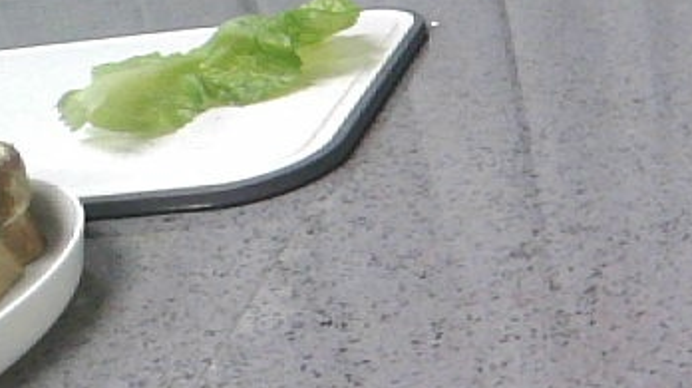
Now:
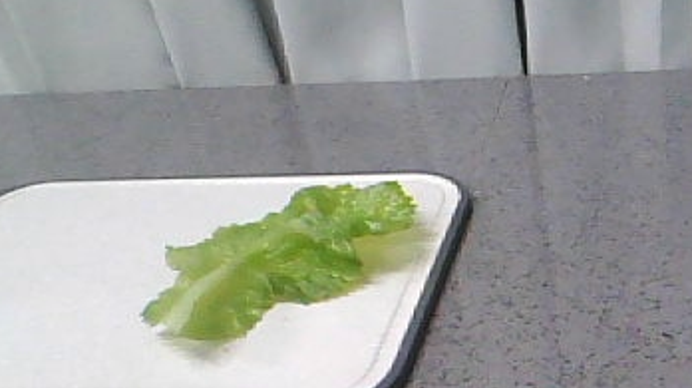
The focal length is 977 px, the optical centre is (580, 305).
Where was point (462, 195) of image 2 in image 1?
[416, 20]
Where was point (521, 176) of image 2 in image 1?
[483, 9]
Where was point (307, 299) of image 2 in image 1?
[243, 102]
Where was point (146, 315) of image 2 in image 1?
[63, 108]
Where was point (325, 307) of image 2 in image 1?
[262, 106]
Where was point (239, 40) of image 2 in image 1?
out of view
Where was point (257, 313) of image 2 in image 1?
[187, 114]
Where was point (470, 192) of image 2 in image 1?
[426, 20]
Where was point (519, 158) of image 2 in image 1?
out of view
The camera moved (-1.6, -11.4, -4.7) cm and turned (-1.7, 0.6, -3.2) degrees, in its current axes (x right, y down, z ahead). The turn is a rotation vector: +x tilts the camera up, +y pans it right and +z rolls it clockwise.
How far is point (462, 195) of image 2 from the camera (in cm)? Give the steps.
In image 1: (416, 20)
Lens distortion: small
With the camera's turn undone = (416, 20) rotated by (1.7, -0.6, 3.2) degrees = (421, -21)
Disparity in y = -21 - 195 = -216 px
Pixels from centre = -21 - 305 = -326 px
Depth = (focal length * move down - pixels from centre * move ahead) / disparity = (977 * (-11.4) - (-326) * (-4.7)) / (-216) = (-11137.8 - 1532.2) / (-216) = -12670 / (-216) = 58.7 cm
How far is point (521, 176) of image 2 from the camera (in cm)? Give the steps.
In image 1: (483, 9)
Lens distortion: small
With the camera's turn undone = (483, 9) rotated by (1.7, -0.6, 3.2) degrees = (489, -29)
Disparity in y = -29 - 176 = -205 px
Pixels from centre = -29 - 305 = -334 px
Depth = (focal length * move down - pixels from centre * move ahead) / disparity = (977 * (-11.4) - (-334) * (-4.7)) / (-205) = (-11137.8 - 1569.8) / (-205) = -12707.6 / (-205) = 62.0 cm
